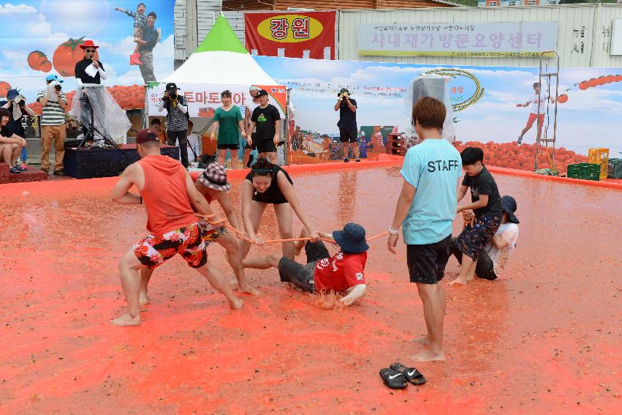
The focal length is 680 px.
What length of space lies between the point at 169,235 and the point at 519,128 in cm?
1536

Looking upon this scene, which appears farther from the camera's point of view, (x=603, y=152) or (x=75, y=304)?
(x=603, y=152)

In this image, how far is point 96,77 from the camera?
1380cm

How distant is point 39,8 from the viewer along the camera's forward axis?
18562 millimetres

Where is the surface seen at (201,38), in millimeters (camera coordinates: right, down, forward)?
(-3608, -5557, 22391)

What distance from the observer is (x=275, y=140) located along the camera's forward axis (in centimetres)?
1332

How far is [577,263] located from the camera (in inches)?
298

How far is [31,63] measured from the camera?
1844 centimetres

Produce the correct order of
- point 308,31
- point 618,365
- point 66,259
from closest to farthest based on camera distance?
1. point 618,365
2. point 66,259
3. point 308,31

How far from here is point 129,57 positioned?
19266mm

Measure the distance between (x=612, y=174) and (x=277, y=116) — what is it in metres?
9.27

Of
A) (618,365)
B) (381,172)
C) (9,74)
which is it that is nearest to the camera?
(618,365)

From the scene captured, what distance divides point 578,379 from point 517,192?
8420 millimetres

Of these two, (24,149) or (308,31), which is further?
(308,31)

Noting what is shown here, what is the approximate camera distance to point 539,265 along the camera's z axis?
7.52 meters

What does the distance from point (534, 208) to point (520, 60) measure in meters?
11.4

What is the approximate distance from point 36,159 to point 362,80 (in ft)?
28.8

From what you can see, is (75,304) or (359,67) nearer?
(75,304)

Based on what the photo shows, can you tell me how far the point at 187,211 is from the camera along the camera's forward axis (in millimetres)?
5359

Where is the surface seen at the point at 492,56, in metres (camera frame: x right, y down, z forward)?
(5.70, -4.71, 21.30)

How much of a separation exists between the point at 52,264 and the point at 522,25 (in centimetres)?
1757

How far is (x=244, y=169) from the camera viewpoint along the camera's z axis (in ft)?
48.1

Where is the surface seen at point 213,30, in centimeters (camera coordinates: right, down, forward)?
(-246, -445, 1711)
